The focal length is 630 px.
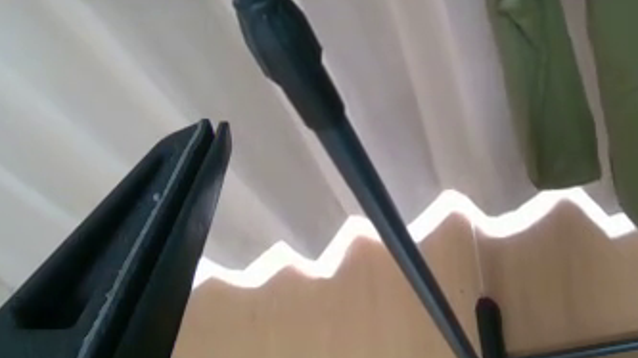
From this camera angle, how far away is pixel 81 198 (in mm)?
951

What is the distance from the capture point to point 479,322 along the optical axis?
0.941m

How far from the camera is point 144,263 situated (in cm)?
11.2

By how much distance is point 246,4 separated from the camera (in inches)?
11.01

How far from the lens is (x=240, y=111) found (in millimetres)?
802

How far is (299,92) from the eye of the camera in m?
0.316

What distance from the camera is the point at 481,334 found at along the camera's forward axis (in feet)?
3.078

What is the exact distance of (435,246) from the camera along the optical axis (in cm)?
104.7

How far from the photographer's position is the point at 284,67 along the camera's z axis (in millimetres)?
301
